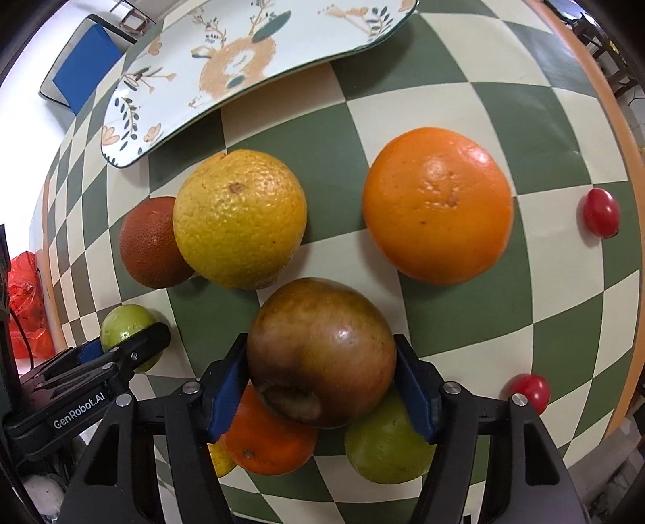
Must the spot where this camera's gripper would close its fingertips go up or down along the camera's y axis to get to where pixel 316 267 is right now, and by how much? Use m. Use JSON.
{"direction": "up", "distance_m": 0.040}

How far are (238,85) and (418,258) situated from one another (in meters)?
0.15

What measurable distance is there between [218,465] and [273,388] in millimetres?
105

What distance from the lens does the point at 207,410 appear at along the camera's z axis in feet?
0.22

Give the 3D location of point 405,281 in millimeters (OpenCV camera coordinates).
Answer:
(45, 4, 125)

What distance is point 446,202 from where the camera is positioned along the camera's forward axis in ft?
0.24

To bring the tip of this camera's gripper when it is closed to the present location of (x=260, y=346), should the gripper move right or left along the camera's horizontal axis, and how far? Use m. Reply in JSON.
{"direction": "left", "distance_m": 0.024}

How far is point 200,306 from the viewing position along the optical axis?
0.518ft

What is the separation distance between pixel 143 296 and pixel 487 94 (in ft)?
0.97

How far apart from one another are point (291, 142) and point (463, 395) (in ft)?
0.49

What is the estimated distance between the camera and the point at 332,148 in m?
0.12

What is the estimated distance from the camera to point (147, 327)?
0.419 ft

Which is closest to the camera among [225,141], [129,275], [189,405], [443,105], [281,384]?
[189,405]

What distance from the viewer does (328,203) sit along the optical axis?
0.424ft

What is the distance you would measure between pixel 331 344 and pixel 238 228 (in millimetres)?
51

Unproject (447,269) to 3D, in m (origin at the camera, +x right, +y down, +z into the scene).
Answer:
(0.046, -0.001, 0.082)

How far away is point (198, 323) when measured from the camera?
161 millimetres

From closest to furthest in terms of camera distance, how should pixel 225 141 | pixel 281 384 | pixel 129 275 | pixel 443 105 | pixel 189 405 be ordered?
pixel 189 405 → pixel 281 384 → pixel 443 105 → pixel 225 141 → pixel 129 275

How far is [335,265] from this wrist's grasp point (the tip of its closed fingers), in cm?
4.2

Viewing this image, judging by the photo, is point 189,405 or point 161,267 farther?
point 161,267

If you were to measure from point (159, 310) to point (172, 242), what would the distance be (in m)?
0.09

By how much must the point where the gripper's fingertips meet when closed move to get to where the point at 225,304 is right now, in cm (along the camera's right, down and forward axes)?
(-6.3, -1.7, 2.3)

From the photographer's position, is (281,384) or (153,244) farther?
(153,244)

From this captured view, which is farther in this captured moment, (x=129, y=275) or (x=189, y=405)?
(x=129, y=275)

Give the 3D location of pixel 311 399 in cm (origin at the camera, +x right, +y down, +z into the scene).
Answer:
(-0.3, 4.6, 8.3)

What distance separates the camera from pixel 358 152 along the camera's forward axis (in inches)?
4.79

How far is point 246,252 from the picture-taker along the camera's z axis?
89mm
